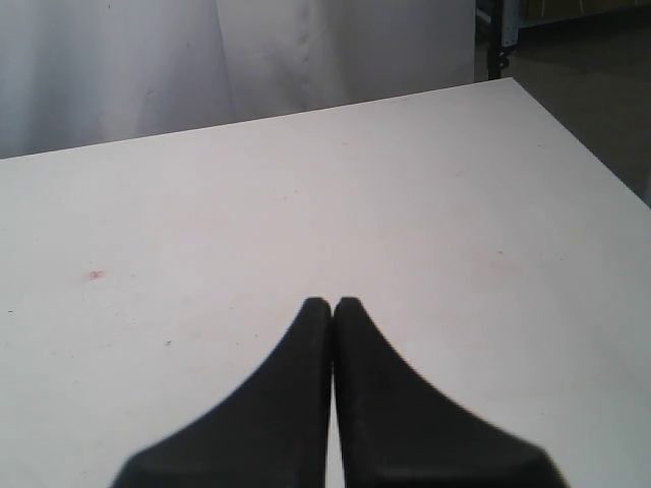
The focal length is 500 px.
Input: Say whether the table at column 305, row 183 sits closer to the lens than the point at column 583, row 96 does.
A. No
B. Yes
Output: B
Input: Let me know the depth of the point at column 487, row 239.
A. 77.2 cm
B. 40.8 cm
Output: B
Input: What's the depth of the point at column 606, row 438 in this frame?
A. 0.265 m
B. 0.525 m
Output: A
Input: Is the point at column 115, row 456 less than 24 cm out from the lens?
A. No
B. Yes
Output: A
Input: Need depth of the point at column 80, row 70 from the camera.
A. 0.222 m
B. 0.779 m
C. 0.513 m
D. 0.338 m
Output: B
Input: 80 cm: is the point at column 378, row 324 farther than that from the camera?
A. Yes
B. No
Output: B
